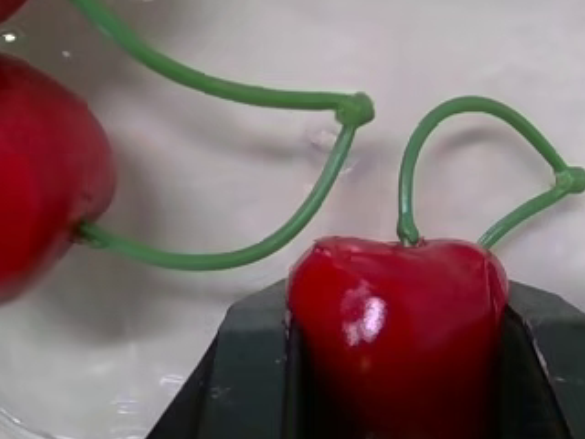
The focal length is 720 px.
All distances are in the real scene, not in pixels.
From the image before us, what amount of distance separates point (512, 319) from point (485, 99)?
0.039 m

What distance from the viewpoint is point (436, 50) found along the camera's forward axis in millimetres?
105

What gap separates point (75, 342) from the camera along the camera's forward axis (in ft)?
0.373

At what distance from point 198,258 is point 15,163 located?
0.092 ft

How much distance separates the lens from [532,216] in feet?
0.345

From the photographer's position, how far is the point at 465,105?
0.344 feet

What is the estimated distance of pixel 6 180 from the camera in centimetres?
8.7

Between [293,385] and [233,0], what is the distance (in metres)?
0.061

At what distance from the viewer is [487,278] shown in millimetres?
82

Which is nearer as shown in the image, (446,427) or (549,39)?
(446,427)

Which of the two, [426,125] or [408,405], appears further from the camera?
[426,125]

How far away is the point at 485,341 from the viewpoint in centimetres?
7.9

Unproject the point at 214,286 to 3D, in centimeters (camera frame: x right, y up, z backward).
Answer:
(-1.2, -1.0, -10.8)

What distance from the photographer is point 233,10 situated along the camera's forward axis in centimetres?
10.7

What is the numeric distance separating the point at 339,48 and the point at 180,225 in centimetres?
3.6

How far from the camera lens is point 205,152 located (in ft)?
0.357

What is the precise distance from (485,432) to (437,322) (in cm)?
1.6

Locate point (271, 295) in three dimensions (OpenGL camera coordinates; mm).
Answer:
(-3, -9, -86)

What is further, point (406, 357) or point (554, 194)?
point (554, 194)

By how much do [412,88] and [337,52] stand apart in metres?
0.012

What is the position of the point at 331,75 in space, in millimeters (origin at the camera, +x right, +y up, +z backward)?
(6, 21, -105)
